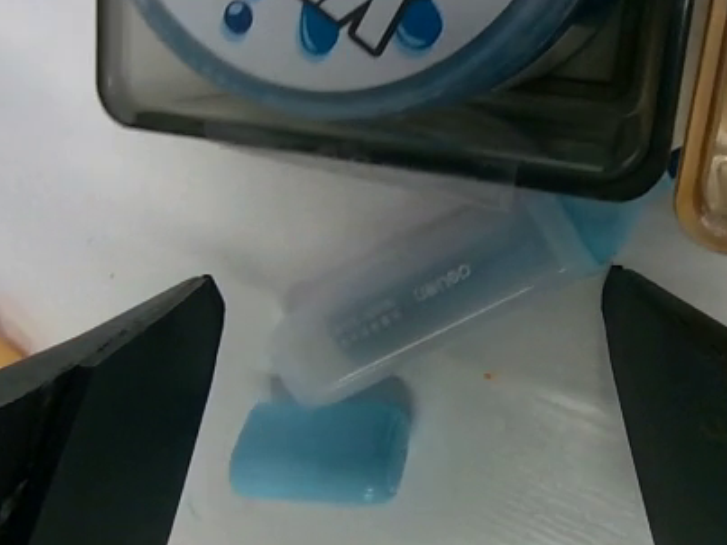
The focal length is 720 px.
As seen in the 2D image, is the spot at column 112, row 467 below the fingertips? Yes.
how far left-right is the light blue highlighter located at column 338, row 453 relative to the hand I'd say 1.8 cm to the left.
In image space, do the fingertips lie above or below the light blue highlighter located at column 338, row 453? The fingertips appear above the light blue highlighter located at column 338, row 453 in the photo.
